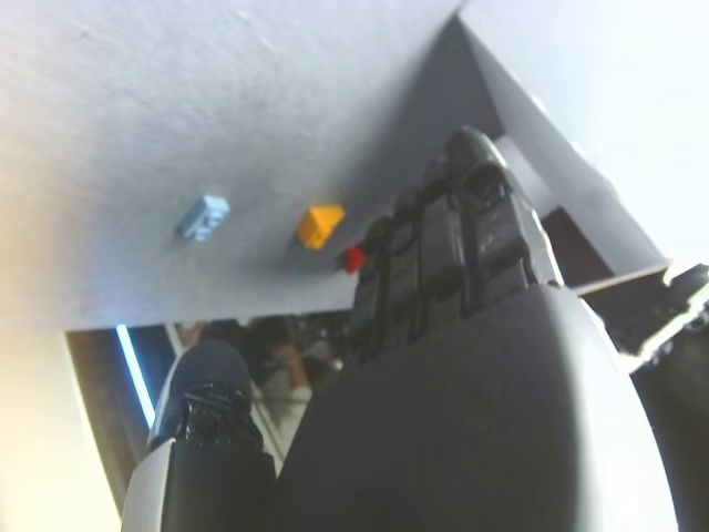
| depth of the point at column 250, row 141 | 20.8 cm |
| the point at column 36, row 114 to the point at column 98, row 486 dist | 46.3 cm |
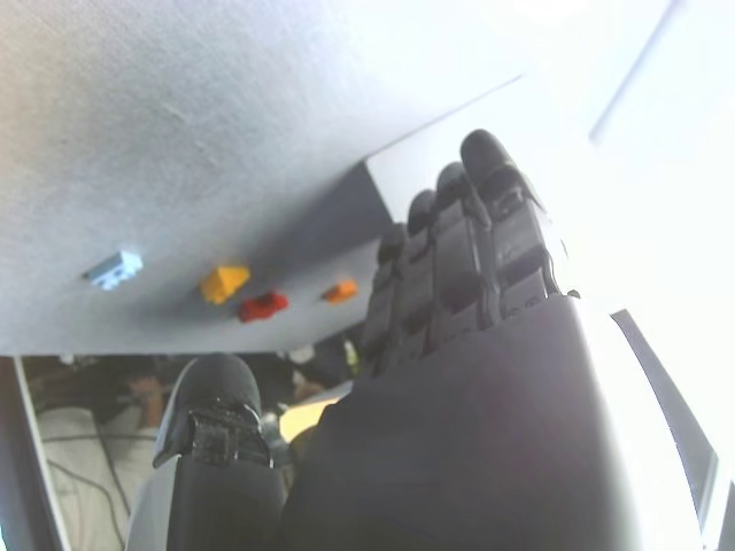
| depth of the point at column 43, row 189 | 18.2 cm |
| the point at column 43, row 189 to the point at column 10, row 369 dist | 52.0 cm |
